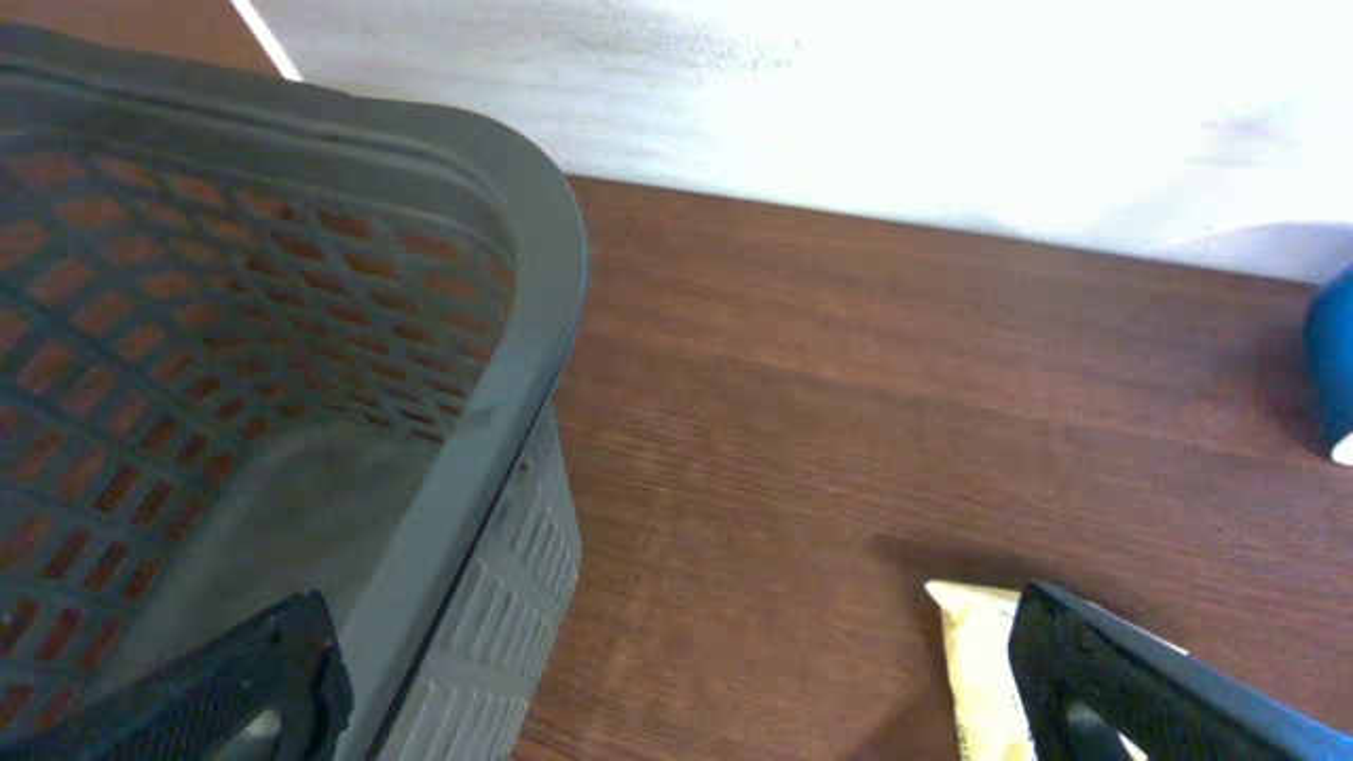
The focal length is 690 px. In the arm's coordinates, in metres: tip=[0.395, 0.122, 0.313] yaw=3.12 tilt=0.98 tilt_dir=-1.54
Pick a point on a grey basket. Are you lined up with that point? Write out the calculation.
Grey basket: at (292, 250)
Spot straight below the gripper: (719, 740)
Gap right in the picture ≈ -0.170 m
Gap up in the picture ≈ 0.171 m
Picture right, in the arm's axes = (cos(yaw), sin(yaw)) = (cos(3.12), sin(3.12)) = (-1.000, 0.022)
Picture up, in the arm's axes = (-sin(yaw), cos(yaw)) = (-0.022, -1.000)
Move = gap right * picture right + gap up * picture up = -0.170 * (-1.000, 0.022) + 0.171 * (-0.022, -1.000) = (0.166, -0.175) m
Target = tip + move = (0.395, 0.122) + (0.166, -0.175) = (0.561, -0.053) m
Length of the move = sqrt(0.166^2 + (-0.175)^2) = 0.241 m
Lined up (within 0.02 m)? 0.241 >= 0.02, so no
